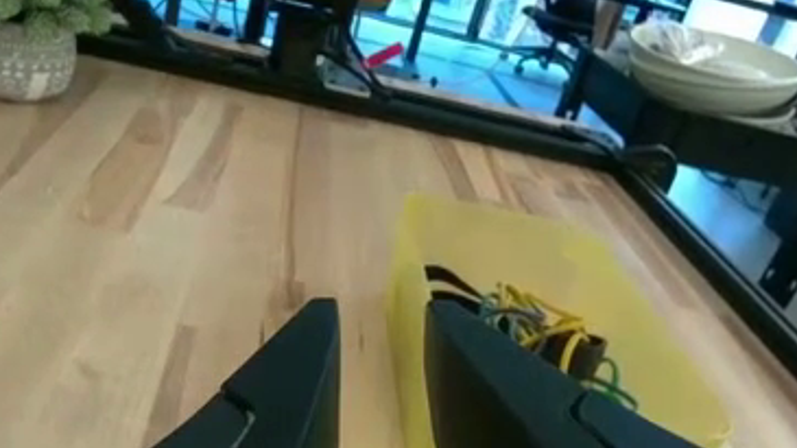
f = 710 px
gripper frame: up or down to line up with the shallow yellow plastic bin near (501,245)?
Down.
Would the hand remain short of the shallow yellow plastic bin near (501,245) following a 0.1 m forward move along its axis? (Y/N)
Y
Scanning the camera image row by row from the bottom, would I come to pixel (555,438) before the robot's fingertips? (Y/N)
Y.
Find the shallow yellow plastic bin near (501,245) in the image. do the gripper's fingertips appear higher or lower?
Lower.
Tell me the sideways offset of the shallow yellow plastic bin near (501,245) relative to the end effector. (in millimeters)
94 mm to the right.
